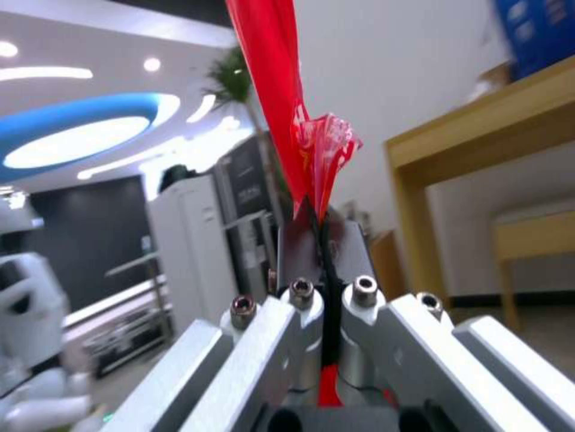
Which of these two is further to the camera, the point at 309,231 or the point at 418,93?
the point at 418,93

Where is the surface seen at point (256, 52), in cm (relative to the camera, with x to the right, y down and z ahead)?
(-1.5, -5.5, 13.2)

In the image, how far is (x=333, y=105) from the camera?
6.728 feet

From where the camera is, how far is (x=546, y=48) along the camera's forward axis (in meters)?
1.023

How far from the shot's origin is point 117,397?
92.71 inches

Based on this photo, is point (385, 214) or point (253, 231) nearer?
point (385, 214)

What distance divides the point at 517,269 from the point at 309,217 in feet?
5.679

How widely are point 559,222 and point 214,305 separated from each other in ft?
6.229

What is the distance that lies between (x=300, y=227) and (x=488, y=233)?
1.734 m

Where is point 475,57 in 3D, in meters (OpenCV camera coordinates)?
(0.936, -0.592, 1.450)

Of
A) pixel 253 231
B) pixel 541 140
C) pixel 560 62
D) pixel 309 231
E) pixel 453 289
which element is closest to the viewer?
pixel 309 231

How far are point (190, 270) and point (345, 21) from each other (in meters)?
1.685

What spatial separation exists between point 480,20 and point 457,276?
3.268 ft

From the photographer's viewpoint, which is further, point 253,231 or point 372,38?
point 253,231

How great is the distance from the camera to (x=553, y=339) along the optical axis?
1153mm

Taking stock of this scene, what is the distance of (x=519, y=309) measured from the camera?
1.398m

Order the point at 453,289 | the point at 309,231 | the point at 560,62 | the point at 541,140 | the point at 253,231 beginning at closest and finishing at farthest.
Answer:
the point at 309,231
the point at 560,62
the point at 541,140
the point at 453,289
the point at 253,231

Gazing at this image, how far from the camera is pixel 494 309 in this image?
1.463m

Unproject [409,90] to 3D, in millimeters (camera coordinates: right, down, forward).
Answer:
(704, -547, 1696)

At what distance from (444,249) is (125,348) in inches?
121.09

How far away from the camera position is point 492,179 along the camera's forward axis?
147.7 centimetres

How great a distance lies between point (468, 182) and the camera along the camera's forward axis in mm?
1554

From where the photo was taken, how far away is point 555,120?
1.116 metres
